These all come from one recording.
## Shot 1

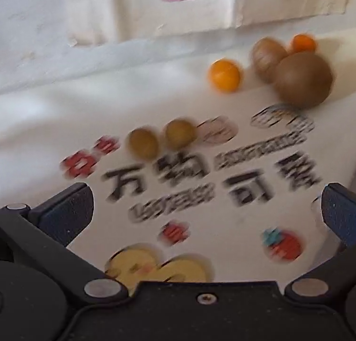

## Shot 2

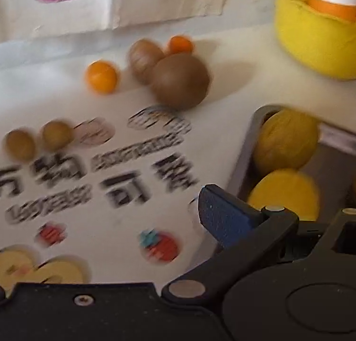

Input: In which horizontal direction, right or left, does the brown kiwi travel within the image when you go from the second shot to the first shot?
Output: Right.
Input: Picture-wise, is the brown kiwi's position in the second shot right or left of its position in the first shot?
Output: Left.
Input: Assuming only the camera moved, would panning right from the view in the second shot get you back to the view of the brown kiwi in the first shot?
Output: No.
